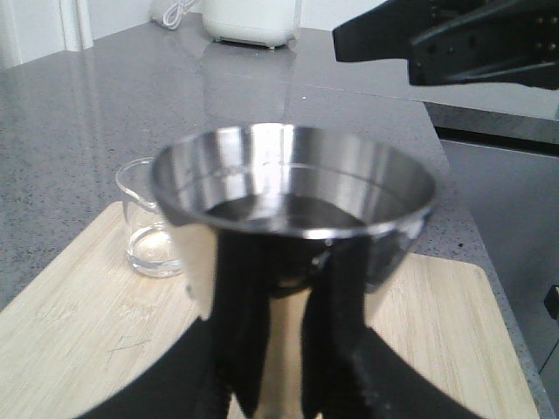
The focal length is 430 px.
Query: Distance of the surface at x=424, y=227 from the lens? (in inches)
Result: 14.8
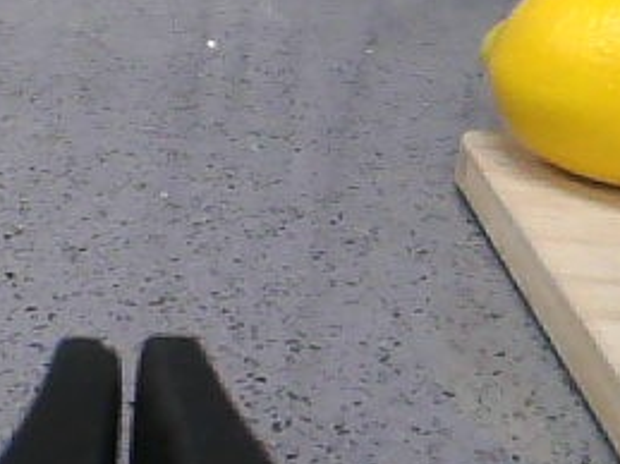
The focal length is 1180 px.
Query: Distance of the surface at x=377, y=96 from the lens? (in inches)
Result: 19.0
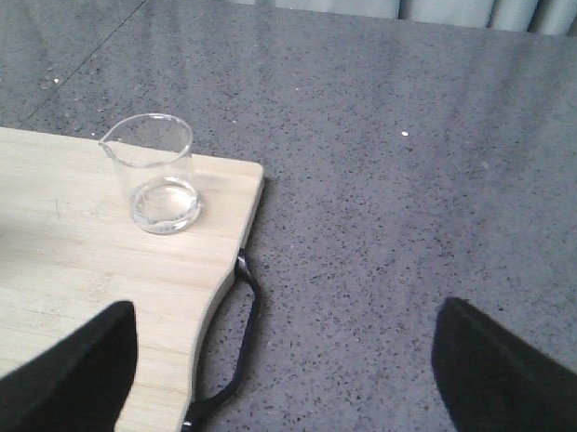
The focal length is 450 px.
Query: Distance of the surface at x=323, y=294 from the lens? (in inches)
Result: 11.2
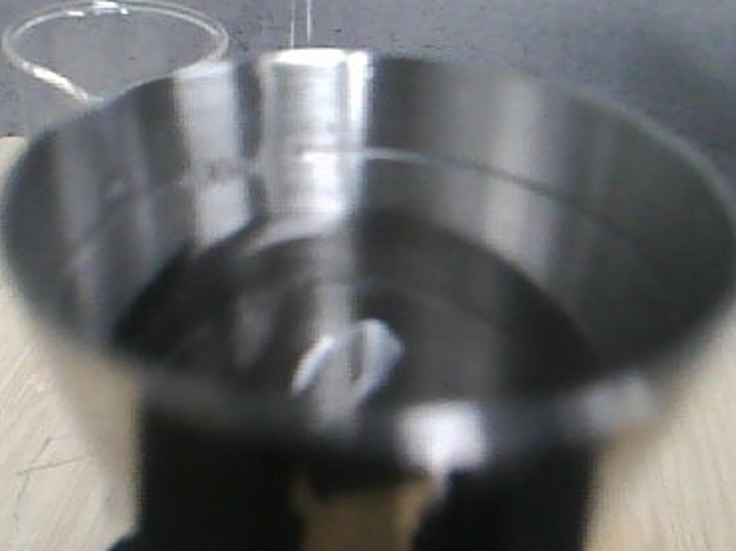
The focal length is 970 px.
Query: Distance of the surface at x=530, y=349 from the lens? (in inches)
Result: 4.6
